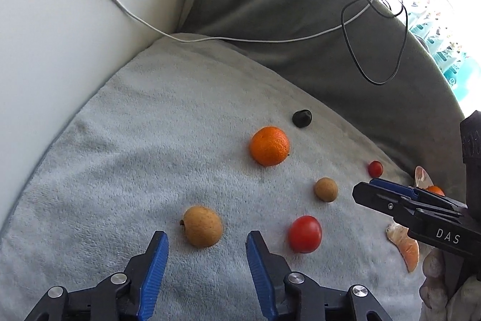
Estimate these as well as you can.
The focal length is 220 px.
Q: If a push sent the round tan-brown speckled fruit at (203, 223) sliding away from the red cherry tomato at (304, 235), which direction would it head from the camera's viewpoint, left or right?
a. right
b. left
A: b
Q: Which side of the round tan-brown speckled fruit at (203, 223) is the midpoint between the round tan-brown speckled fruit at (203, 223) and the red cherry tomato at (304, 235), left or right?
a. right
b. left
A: a
